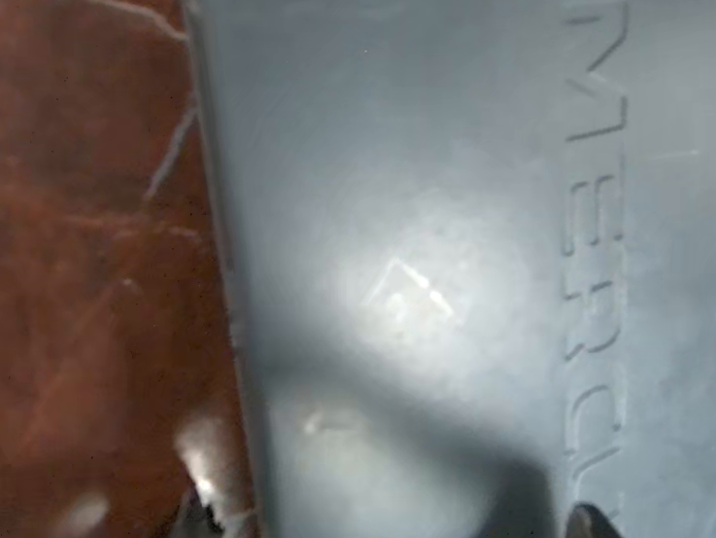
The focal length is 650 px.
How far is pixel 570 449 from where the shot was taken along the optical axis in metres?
0.099

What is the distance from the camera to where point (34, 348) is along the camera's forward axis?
8.6cm

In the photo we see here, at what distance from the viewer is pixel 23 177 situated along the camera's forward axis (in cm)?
8.0

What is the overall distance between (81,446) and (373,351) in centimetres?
4.3

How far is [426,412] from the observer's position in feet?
0.279

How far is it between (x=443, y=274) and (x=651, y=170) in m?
0.037

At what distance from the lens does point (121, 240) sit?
87 millimetres

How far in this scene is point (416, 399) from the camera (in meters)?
0.084

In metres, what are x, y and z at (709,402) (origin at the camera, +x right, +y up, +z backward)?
(0.059, -0.020, -0.111)

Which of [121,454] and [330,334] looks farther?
[121,454]

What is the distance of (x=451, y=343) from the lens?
0.275 ft

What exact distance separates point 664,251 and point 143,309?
7.6cm

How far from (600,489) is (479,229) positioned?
0.155 ft

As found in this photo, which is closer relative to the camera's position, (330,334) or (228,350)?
(330,334)

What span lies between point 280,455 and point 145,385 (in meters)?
0.027

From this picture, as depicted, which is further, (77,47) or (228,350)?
(228,350)

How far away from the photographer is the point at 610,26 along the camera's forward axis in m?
0.081

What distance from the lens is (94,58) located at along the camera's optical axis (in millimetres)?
79

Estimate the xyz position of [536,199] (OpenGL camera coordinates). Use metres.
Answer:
(0.023, 0.009, -0.084)

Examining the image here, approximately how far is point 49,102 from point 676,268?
91 mm

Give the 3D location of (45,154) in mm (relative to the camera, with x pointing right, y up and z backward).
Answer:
(-38, 13, -80)
